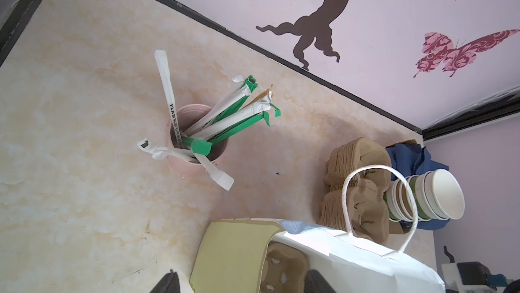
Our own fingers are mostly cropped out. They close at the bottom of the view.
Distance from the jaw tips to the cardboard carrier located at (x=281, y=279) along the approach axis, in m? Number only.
0.214
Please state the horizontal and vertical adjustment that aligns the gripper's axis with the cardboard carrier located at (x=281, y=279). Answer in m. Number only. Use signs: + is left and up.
-0.085, -0.287
